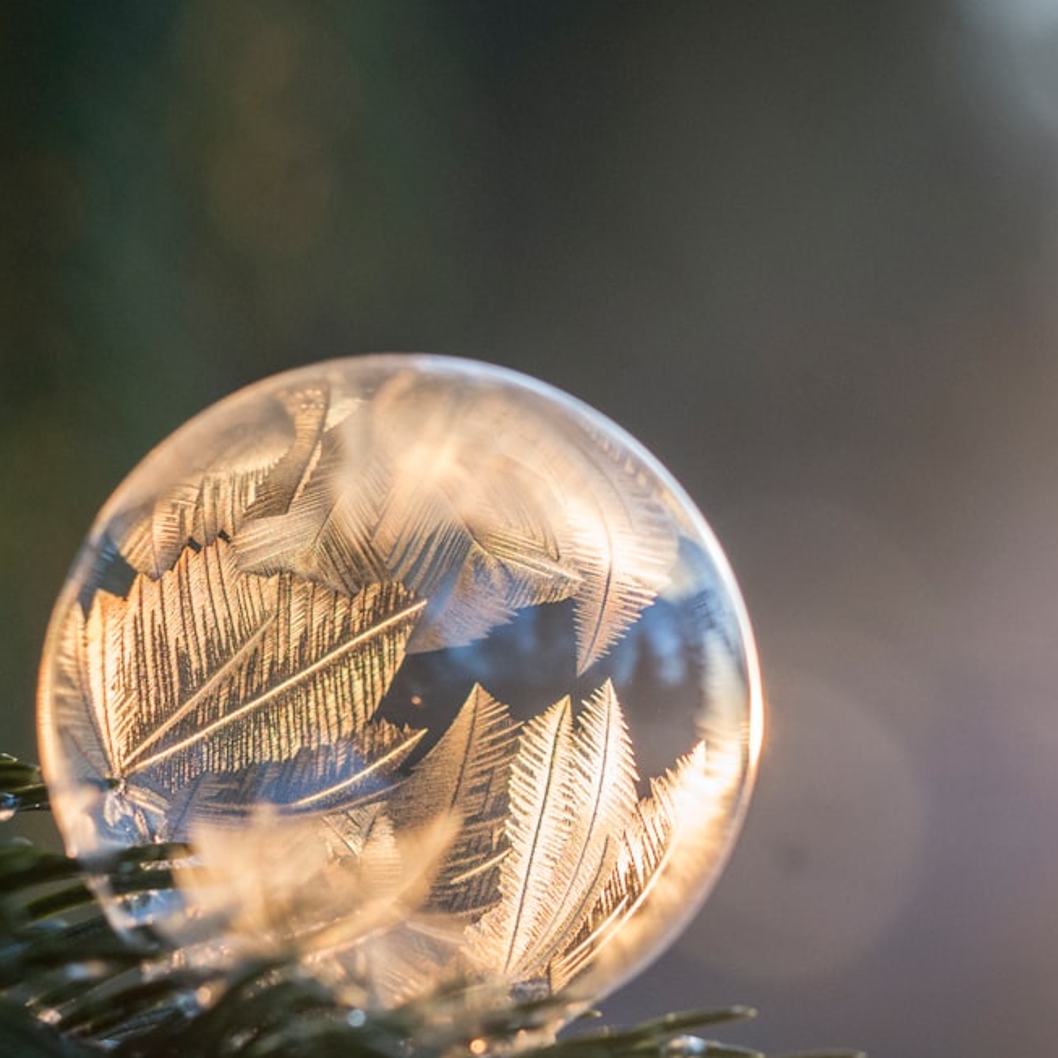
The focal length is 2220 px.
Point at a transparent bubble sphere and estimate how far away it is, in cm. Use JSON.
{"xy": [405, 687], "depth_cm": 13.9}
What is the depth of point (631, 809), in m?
0.14
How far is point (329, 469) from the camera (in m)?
0.14
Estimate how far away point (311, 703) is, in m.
0.14
